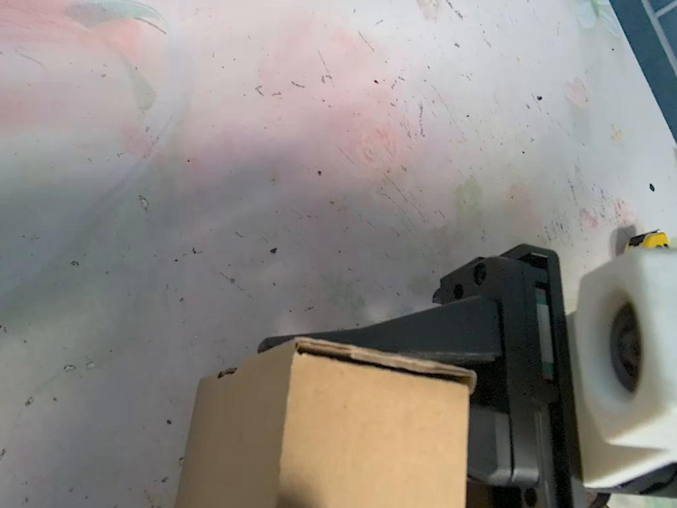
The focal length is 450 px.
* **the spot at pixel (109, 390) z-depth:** 209 mm
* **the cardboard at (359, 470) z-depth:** 104 mm
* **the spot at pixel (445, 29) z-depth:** 417 mm
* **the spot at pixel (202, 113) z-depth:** 273 mm
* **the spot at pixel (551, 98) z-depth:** 478 mm
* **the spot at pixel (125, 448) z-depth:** 206 mm
